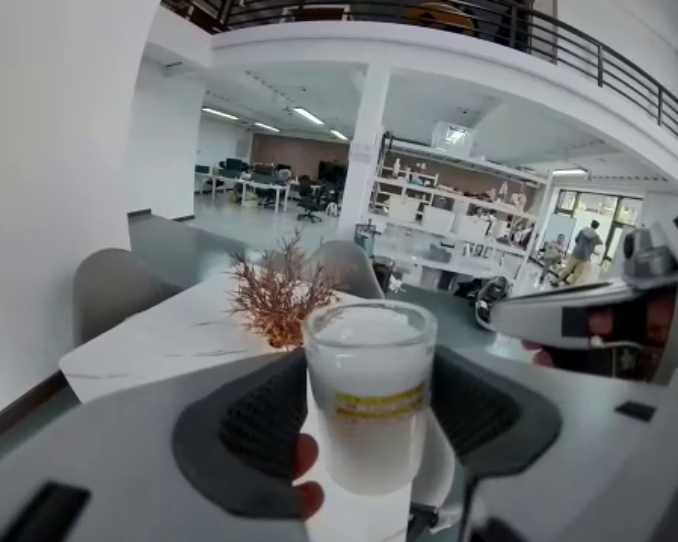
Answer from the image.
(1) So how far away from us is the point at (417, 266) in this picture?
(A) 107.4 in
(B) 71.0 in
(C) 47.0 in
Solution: A
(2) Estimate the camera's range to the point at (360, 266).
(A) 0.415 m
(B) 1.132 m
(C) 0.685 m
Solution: B
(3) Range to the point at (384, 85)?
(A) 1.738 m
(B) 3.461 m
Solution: A
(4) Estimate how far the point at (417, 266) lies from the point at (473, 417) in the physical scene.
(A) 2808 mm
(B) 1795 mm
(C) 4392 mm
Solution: A
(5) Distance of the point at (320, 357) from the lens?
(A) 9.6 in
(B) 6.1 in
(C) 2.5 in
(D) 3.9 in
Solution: D
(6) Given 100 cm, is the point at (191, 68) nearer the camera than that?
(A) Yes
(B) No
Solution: B
